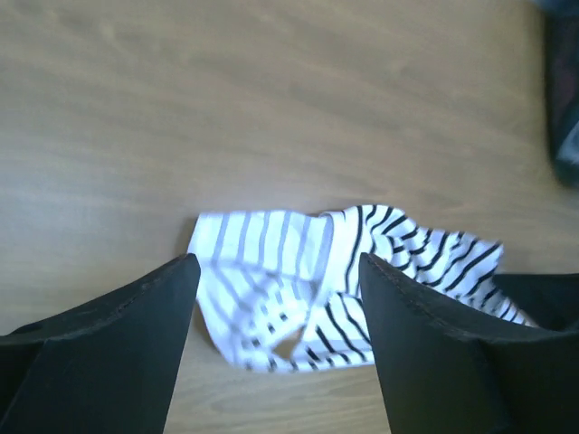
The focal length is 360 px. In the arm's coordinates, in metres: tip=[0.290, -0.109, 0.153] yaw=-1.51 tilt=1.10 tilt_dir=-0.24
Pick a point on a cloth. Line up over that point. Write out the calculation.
Cloth: at (280, 268)
Going straight down, the gripper lands at: (192, 264)
Gap right in the picture ≈ 0.074 m
Gap up in the picture ≈ -0.004 m
Picture right, in the arm's axes = (cos(yaw), sin(yaw)) = (cos(-1.51), sin(-1.51)) = (0.061, -0.998)
Picture up, in the arm's axes = (-sin(yaw), cos(yaw)) = (0.998, 0.061)
Move = gap right × picture right + gap up × picture up = 0.074 × (0.061, -0.998) + (-0.004) × (0.998, 0.061) = (0.001, -0.074) m
Target = tip + move = (0.290, -0.109) + (0.001, -0.074) = (0.291, -0.183) m
Length of the move = √(0.001² + (-0.074)²) = 0.074 m
Already lined up (within 0.02 m)? 0.074 ≥ 0.02, so no
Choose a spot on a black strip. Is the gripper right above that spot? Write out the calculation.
Black strip: at (358, 235)
Going straight down, the gripper lands at: (192, 264)
Gap right in the picture ≈ 0.152 m
Gap up in the picture ≈ 0.027 m
Picture right, in the arm's axes = (cos(yaw), sin(yaw)) = (cos(-1.51), sin(-1.51)) = (0.061, -0.998)
Picture up, in the arm's axes = (-sin(yaw), cos(yaw)) = (0.998, 0.061)
Move = gap right × picture right + gap up × picture up = 0.152 × (0.061, -0.998) + 0.027 × (0.998, 0.061) = (0.036, -0.150) m
Target = tip + move = (0.290, -0.109) + (0.036, -0.150) = (0.326, -0.259) m
Length of the move = √(0.036² + (-0.150)²) = 0.154 m
Lined up (within 0.02 m)? 0.154 ≥ 0.02, so no
